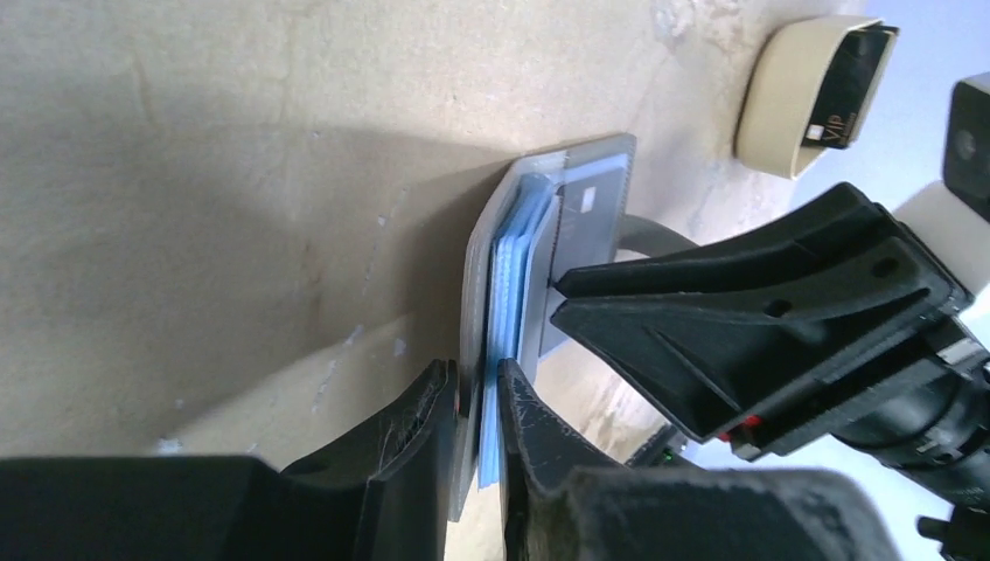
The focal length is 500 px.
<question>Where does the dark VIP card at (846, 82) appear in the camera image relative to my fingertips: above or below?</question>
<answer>above</answer>
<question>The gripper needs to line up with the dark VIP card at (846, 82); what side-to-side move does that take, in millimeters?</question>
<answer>279 mm right</answer>
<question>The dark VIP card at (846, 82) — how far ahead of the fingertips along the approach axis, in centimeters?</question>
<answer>29.9 cm</answer>
